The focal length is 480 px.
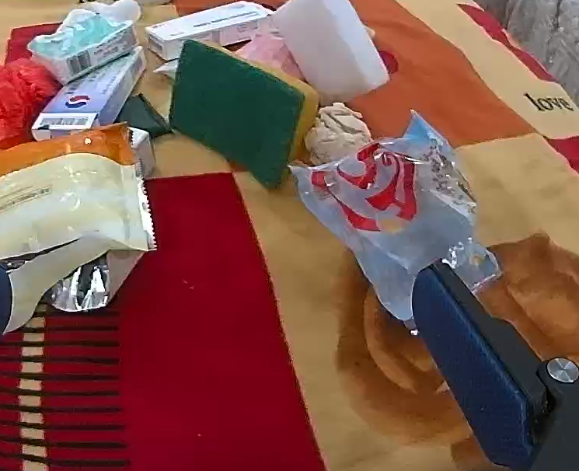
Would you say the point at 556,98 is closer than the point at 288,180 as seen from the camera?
No

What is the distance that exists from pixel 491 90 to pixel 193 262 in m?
0.306

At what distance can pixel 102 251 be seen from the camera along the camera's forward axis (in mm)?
214

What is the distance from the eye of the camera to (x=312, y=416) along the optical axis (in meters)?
0.221

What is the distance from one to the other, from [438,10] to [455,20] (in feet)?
0.081

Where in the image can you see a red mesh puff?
(5, 99)

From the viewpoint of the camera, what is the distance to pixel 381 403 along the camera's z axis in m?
0.228

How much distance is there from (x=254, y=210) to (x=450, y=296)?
203mm

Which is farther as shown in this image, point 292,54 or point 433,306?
point 292,54

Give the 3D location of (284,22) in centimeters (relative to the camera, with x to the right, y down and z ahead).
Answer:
(-0.1, -15.8, 33.5)

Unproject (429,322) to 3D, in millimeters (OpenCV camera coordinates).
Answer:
(34, 22, 114)

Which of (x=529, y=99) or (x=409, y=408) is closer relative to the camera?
(x=409, y=408)

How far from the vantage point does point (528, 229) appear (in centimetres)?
30.0

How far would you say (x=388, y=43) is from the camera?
42.9 centimetres

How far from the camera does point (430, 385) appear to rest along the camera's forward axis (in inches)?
9.23

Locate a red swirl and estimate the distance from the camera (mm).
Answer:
(388, 204), 241 mm

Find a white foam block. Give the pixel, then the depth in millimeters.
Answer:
(336, 40), 315 millimeters

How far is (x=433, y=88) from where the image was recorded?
390 millimetres

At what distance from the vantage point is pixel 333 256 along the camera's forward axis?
0.922 feet

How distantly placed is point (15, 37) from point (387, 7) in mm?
405
